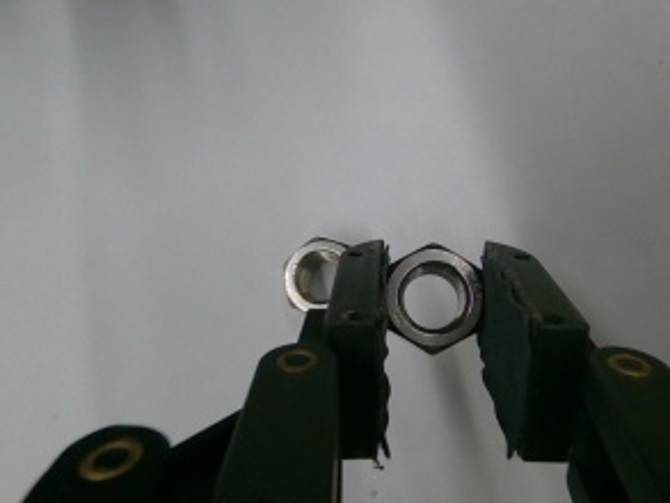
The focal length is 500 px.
[request] delta depth the point at (83, 190) vs the point at (339, 252)?
[reply] Roughly 1.3 inches.
[request] What's the depth of the point at (517, 120) in this frame?
[reply] Close to 5.8 inches.
[request] Tell me how far into the scene the hex nut at pixel (433, 300) sits, measured from the camera.
[reply] It's roughly 5.2 inches from the lens.
[request] From where the camera sits, does the point at (549, 380) lie nearer than the point at (42, 396)? Return a boolean.
[reply] true
[request] Could you estimate how far the point at (540, 53) is from the camera?
[reply] It's roughly 6.0 inches from the lens.
[request] If I'm looking through this camera, how far away is the point at (35, 179)?
[reply] About 7.0 inches from the camera.
